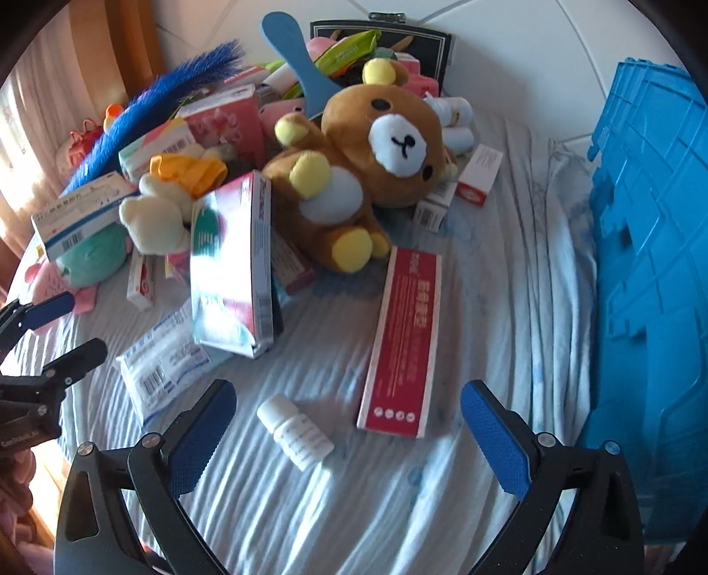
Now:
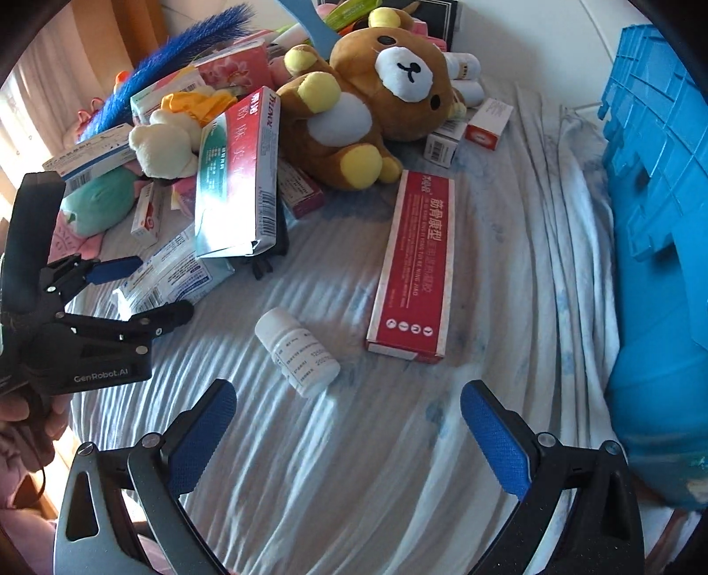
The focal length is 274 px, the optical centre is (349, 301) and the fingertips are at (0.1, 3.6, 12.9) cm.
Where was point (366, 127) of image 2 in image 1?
[357, 203]
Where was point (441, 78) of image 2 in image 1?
[435, 145]
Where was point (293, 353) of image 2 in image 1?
[294, 439]
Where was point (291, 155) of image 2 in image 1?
[282, 228]
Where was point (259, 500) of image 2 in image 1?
[267, 549]
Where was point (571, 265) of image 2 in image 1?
[550, 334]
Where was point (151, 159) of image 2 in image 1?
[144, 238]
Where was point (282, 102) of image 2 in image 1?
[273, 185]
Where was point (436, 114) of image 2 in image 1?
[428, 184]
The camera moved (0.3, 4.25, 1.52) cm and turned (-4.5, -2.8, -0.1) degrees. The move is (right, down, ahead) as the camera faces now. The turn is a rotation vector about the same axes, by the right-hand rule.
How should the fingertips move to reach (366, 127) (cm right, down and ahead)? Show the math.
Same point in image 1: (357, 203)
Lens distortion: too large to triangulate
Estimated depth ≈ 17.6 cm
Right of the camera ≈ 1.3 cm
Down from the camera ≈ -13.2 cm
From the fingertips = (right, down, depth) − fingertips = (1.3, -13.2, 17.6) − (0.1, 3.6, 12.9) = (1.2, -16.8, 4.7) cm
If I closed now, would that point be between the fingertips? no
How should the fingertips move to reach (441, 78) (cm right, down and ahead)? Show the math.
Same point in image 1: (435, 145)
Lens distortion: too large to triangulate
Estimated depth ≈ 15.6 cm
Right of the camera ≈ 7.5 cm
Down from the camera ≈ -18.2 cm
From the fingertips = (right, down, depth) − fingertips = (7.5, -18.2, 15.6) − (0.1, 3.6, 12.9) = (7.4, -21.8, 2.7) cm
If I closed now, would that point be between the fingertips? no
